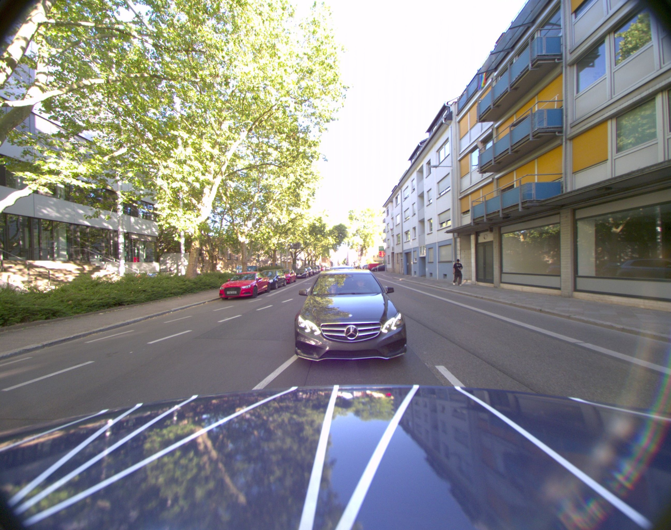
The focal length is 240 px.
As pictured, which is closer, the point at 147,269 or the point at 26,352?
the point at 26,352

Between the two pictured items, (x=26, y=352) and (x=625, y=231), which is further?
(x=625, y=231)

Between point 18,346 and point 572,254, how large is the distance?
16.8 meters

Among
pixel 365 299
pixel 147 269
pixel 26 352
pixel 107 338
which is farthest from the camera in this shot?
pixel 147 269

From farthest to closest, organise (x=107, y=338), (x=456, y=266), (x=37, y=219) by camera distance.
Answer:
(x=37, y=219) → (x=456, y=266) → (x=107, y=338)

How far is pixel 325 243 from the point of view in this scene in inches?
2463

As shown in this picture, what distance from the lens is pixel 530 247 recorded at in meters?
12.8

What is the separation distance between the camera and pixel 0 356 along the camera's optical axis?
492 centimetres

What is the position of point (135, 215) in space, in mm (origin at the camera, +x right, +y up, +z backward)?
(-21472, 5518, -25121)

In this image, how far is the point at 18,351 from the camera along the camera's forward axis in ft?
17.1

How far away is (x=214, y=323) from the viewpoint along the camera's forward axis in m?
7.44

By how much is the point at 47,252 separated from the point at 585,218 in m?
32.9

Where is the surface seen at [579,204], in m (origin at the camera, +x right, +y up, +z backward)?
(8.73, 2.27, -8.47)

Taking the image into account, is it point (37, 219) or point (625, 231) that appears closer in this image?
point (625, 231)

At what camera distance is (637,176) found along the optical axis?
610 cm

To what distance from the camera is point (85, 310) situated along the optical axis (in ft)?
26.7

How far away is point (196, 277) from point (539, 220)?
61.8 feet

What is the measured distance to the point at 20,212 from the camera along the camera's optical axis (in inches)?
626

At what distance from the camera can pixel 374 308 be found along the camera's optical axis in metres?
4.18

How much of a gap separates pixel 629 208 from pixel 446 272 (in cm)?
1246

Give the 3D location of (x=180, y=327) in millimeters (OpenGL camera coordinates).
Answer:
(-4730, -1808, -7103)

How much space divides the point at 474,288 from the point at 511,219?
186 inches

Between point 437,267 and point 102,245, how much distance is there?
118 feet
